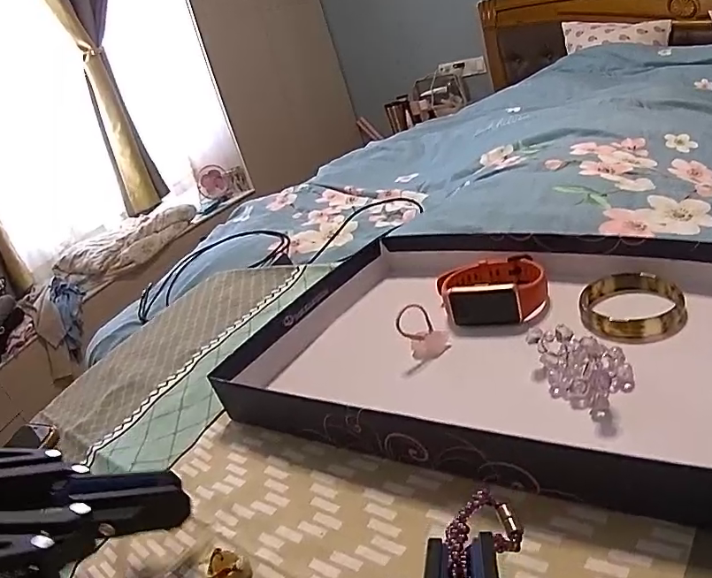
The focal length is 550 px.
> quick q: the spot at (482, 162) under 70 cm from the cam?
no
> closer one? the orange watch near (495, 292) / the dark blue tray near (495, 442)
the dark blue tray
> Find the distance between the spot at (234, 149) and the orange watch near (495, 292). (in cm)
248.4 cm
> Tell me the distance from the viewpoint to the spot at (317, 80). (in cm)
286.6 cm
